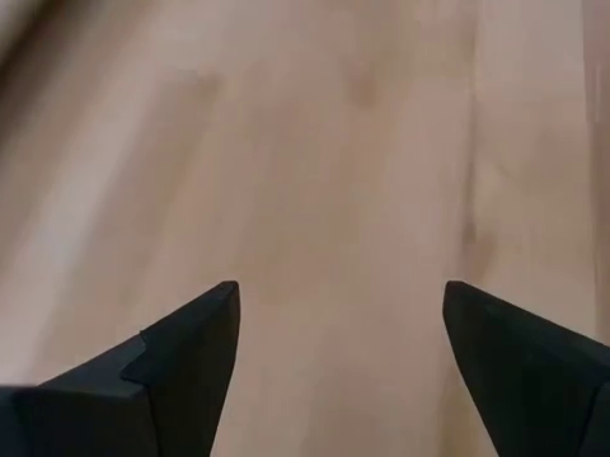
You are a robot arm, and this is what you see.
Say the depth of point x=481, y=45. Answer in inches. Digits only.
8.1
distance camera point x=597, y=359
Answer in inches. Digits only.
2.5
how far away is point x=442, y=391 from the camera in this shot
Answer in inches. Digits only.
5.6
For the log: distance between point x=442, y=391 and point x=585, y=288? Answer in inches. Digits only.
2.5
